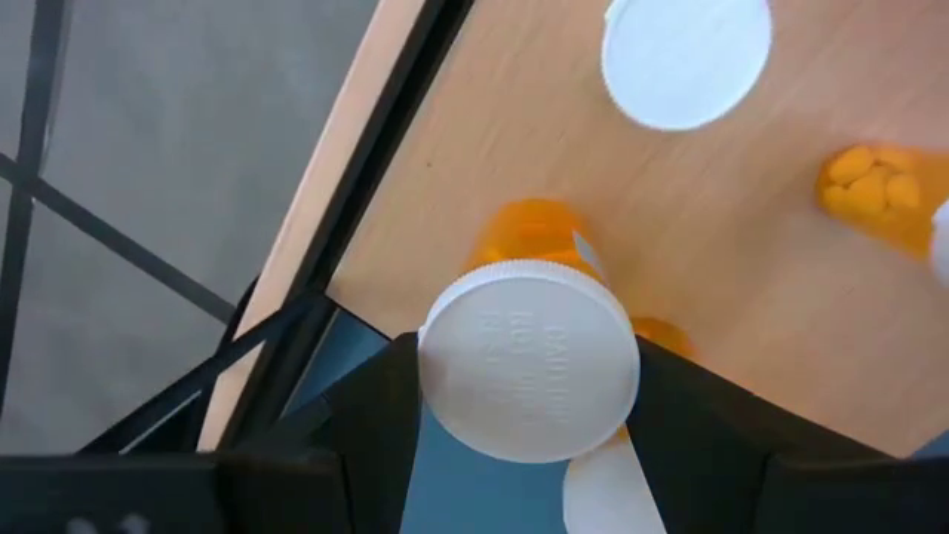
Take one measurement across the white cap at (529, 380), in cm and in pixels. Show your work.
Actual size: about 4.2 cm
Edge pixels: (529, 260), (529, 462)
Size in the image = 462 - 260 = 202 px
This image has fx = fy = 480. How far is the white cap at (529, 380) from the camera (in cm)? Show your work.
Distance from the camera = focal length * actual size / size in the image = 480 * 4.2 / 202 = 10.0 cm
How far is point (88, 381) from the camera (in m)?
1.602
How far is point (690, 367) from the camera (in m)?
0.087
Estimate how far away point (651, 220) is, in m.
0.149
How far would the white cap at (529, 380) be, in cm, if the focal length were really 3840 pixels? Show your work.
Distance from the camera = focal length * actual size / size in the image = 3840 * 4.2 / 202 = 79.8 cm
